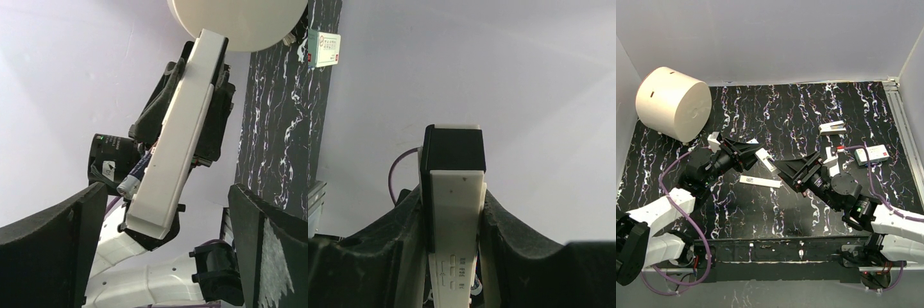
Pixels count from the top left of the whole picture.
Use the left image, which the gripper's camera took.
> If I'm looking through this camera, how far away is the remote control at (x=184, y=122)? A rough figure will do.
16 centimetres
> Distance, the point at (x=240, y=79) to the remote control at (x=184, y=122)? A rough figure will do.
65 centimetres
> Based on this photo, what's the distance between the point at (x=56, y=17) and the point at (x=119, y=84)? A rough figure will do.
22 centimetres
